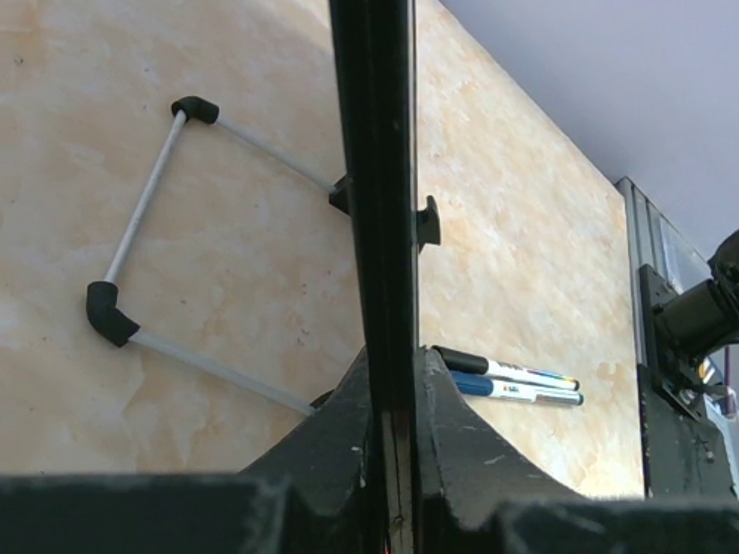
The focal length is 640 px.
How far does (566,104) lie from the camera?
82.8 cm

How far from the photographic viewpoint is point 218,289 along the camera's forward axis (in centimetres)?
28.6

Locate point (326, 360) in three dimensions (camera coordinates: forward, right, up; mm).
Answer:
(305, -20, -40)

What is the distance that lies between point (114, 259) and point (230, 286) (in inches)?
2.06

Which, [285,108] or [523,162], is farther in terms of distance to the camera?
[523,162]

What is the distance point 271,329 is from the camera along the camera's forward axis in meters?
0.293

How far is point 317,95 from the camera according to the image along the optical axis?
17.18 inches

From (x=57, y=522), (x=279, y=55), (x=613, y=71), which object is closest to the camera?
(x=57, y=522)

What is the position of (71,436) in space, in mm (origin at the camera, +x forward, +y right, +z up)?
(212, -97, -52)

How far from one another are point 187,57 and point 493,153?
1.037 feet

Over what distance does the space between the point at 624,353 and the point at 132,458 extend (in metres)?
0.438

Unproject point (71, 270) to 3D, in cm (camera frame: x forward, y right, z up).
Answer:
(24.5, -11.2, 0.2)

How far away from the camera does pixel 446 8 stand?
73.8 cm

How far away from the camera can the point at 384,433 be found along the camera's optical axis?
3.67 inches

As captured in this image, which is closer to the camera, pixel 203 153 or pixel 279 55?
pixel 203 153

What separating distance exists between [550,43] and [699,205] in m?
0.302

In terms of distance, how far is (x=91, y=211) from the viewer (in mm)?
265

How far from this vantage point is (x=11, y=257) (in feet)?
0.762

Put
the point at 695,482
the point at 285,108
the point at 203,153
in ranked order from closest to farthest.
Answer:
1. the point at 203,153
2. the point at 285,108
3. the point at 695,482

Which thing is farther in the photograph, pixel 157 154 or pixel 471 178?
pixel 471 178

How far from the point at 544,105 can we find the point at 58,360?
2.445 feet

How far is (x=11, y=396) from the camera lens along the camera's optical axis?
207 millimetres

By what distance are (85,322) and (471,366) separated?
20.7 centimetres
